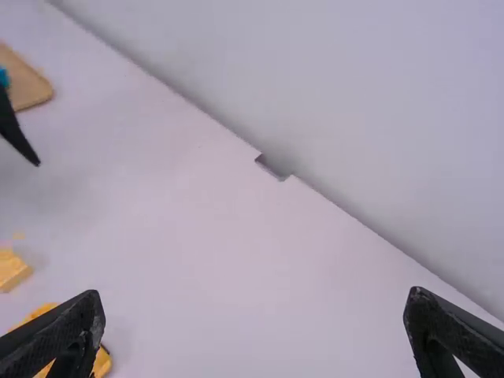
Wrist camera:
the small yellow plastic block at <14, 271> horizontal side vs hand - left
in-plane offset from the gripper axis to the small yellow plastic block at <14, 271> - left: 0.253 m, down: 0.143 m
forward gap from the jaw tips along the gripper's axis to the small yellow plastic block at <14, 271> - 0.182 m
